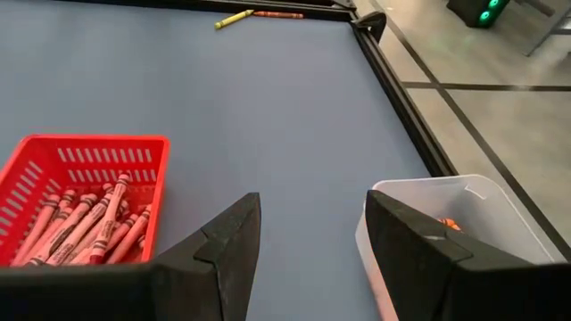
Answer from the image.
**Question:** If you ran np.flipud on the photo, which side would the red tray at (x=85, y=156) appear on, right or left?
(A) right
(B) left
**Answer:** B

**Question:** If x were measured leftward from the right edge, which of the red tray at (x=85, y=156) and the image centre would have the higher x, the object or the centre?
(A) the centre
(B) the object
**Answer:** B

